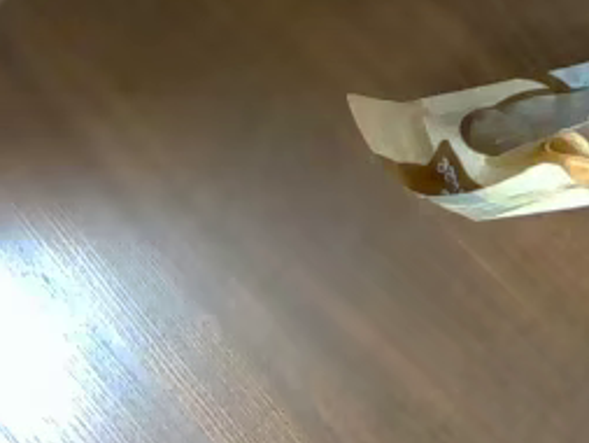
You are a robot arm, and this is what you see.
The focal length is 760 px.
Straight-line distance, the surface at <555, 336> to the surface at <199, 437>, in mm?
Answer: About 220 millimeters, straight-line.
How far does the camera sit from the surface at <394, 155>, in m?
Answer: Around 0.408 meters.
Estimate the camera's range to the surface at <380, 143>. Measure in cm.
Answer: Looks like 40.8 centimeters.
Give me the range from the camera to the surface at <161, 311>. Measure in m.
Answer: 0.494 meters.
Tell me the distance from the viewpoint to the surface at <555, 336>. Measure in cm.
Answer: I'd estimate 41.0 centimeters.
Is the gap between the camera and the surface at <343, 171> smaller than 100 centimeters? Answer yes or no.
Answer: yes
